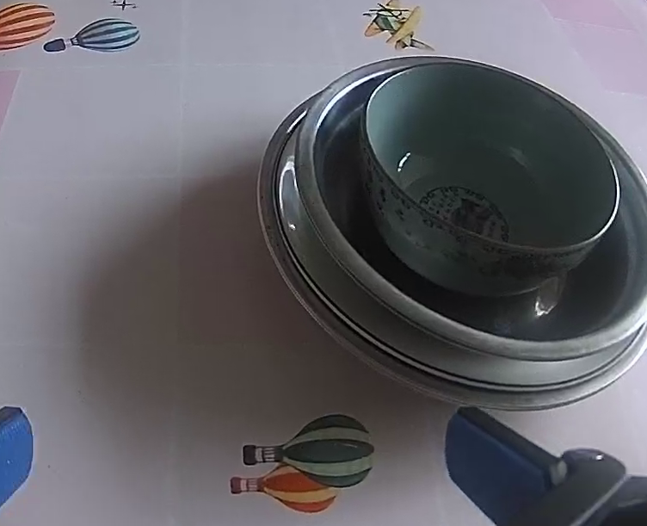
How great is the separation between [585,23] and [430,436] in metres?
0.420

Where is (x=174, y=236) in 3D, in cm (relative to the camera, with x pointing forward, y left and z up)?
(29.7, 7.0, 1.3)

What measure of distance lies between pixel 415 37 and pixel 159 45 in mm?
180

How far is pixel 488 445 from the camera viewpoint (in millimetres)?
116

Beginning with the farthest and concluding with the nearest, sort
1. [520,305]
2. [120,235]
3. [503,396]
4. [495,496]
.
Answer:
1. [120,235]
2. [520,305]
3. [503,396]
4. [495,496]

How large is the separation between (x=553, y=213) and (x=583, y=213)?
0.76 inches

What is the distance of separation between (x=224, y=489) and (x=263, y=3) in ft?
1.126

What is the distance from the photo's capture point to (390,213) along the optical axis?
0.793 ft

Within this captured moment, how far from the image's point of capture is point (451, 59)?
0.299m

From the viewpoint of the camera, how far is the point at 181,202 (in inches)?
12.19

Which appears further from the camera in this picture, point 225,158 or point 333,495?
point 225,158

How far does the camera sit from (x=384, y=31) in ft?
1.426

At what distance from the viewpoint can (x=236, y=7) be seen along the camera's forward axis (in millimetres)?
429

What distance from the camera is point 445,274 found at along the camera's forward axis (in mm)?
245

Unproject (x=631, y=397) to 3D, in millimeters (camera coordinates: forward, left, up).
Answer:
(279, -150, -63)

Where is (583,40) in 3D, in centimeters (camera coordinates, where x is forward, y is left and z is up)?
(48.2, -22.2, 18.2)

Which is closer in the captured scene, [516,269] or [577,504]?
[577,504]

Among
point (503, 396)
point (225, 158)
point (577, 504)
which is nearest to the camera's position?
point (577, 504)

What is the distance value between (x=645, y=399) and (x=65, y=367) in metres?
0.267

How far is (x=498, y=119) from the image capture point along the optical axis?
0.980 ft

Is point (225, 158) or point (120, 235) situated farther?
point (225, 158)

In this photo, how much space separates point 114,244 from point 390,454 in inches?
6.15

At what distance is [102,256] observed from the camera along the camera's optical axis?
28.3cm
